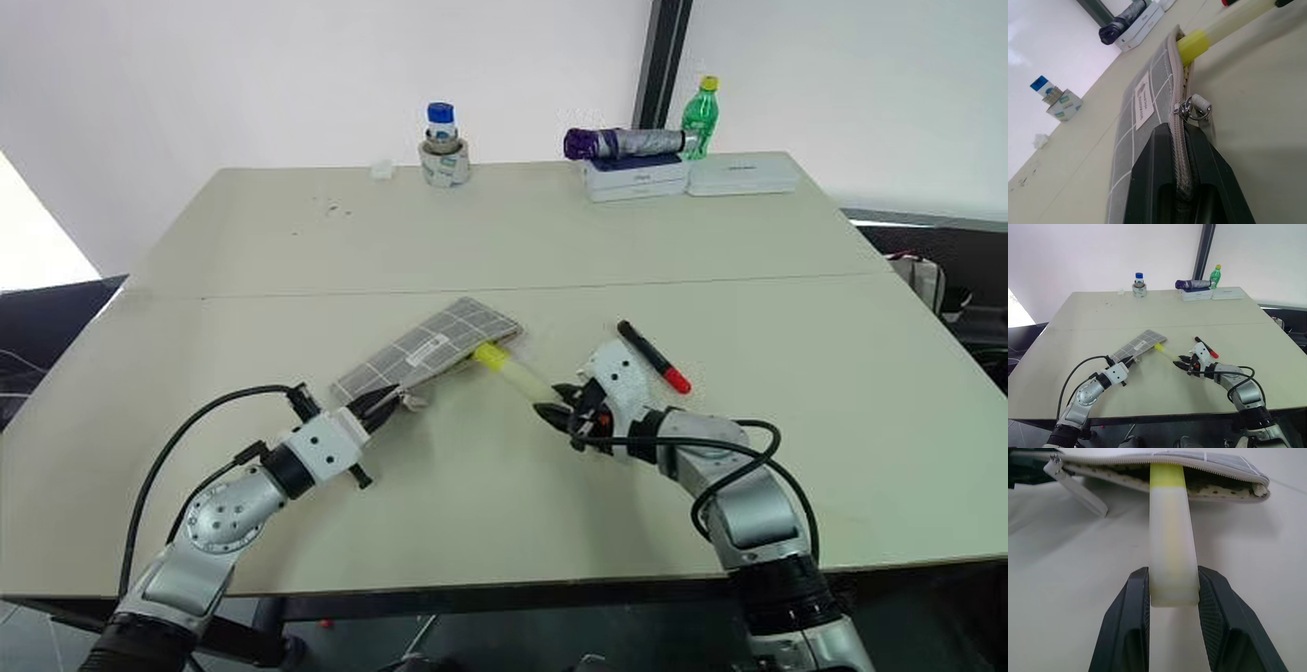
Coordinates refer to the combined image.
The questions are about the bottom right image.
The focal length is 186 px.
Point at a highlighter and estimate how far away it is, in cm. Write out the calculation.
Position in the image: (1172, 550)
Endpoints: (1149, 535), (1192, 534)
Size in pixels = √((1192 − 1149)² + (535 − 534)²) = 43 px
True size ≈ 2.2 cm
Depth = focal length × true size / size in pixels = 186 × 2.2 / 43 = 9.5 cm
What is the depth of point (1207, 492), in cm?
14.5
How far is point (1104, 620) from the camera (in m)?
0.063
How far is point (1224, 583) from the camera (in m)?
0.071
